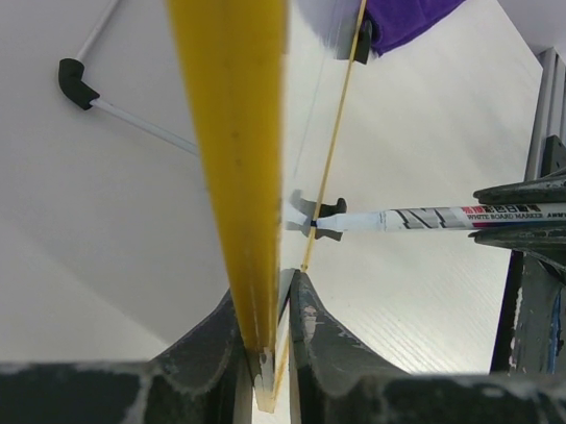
> How far away does pixel x=475, y=11 sit from the point where this was shot? Report lengths in mm. A rough figure will do. Don't use digits.
Five hundred thirty-five millimetres.
> What depth would a depth sensor at the camera report for pixel x=555, y=271? Report lengths in mm. A rough figure will do. Don't use digits.
Four hundred fifty-four millimetres.
> Need the closer of pixel x=134, y=53 and pixel x=407, y=58 to the camera.
Pixel x=134, y=53.
